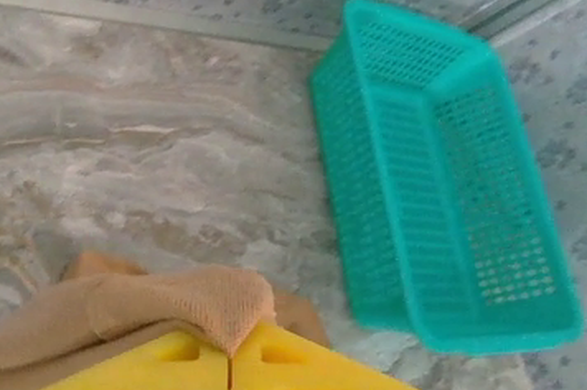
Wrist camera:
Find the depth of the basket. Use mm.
789 mm
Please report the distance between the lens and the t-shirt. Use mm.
87 mm
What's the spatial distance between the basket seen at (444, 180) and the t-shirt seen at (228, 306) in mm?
755 mm
